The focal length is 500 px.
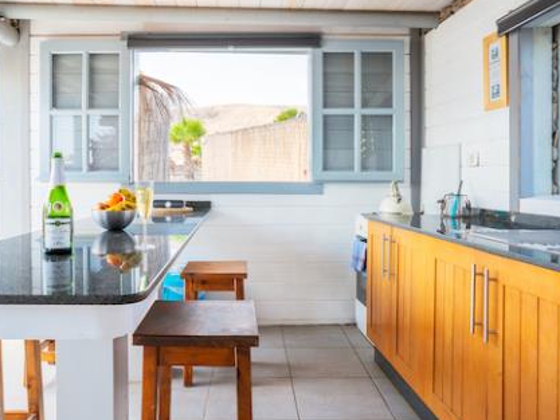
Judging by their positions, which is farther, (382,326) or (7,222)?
(7,222)

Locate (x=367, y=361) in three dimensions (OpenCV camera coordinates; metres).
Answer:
(0.57, 1.00, 3.42)

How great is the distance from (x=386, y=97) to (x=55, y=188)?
3.11m

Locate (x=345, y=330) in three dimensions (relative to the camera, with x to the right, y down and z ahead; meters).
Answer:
(0.52, 0.96, 4.08)

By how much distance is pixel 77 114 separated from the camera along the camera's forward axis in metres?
3.93

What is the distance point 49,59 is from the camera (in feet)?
12.7

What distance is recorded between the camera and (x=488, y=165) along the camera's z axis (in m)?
3.19

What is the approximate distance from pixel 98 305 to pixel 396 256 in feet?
6.80

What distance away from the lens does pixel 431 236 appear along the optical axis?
237 cm

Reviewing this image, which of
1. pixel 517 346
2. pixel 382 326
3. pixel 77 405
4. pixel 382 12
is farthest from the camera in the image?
pixel 382 12

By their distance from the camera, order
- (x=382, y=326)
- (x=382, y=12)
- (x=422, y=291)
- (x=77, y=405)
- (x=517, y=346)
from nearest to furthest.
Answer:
(x=77, y=405) < (x=517, y=346) < (x=422, y=291) < (x=382, y=326) < (x=382, y=12)

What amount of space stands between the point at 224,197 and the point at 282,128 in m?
0.93

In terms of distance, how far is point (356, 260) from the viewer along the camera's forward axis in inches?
143

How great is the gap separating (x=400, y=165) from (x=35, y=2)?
10.2 ft

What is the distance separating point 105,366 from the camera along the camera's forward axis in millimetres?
1452

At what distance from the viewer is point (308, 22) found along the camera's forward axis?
3.75 meters

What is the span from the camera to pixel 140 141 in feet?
13.8

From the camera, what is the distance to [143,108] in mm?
4196

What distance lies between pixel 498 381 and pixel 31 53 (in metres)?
3.98

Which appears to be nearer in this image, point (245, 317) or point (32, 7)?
point (245, 317)

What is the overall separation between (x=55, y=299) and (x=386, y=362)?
251 cm

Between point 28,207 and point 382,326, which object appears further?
point 28,207

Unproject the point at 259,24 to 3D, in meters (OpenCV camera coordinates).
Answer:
(-0.17, -1.52, 3.99)
